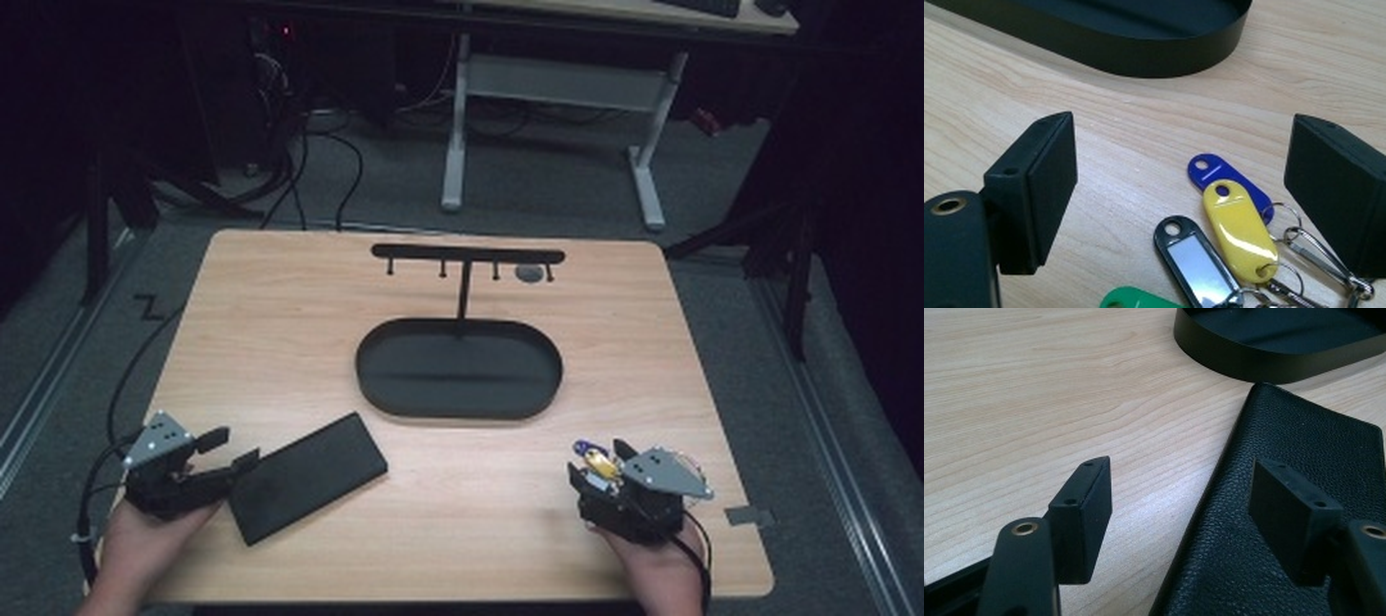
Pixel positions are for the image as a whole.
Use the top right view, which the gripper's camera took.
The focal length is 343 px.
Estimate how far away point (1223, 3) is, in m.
0.282
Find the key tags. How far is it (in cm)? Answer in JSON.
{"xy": [1229, 225], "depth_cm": 14.6}
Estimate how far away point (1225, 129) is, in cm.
19.4
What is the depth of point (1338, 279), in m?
0.140
